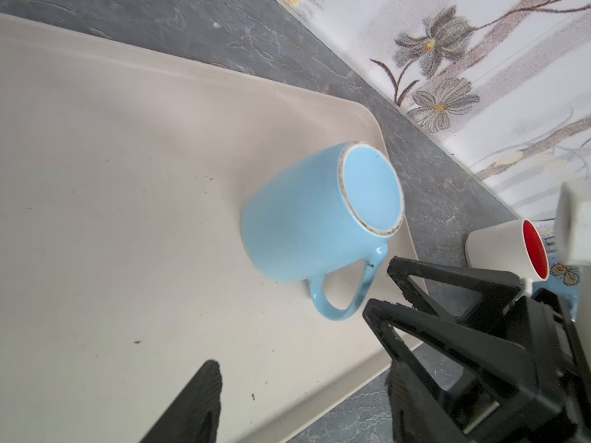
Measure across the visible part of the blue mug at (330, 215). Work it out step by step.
Actual size ≈ 11.5 cm
Edges: (284, 281), (376, 150)
Size in pixels = √((376 - 284)² + (281 - 150)²) = 160 px
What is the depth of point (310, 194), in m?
0.163
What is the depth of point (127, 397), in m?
0.154
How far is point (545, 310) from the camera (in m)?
0.159
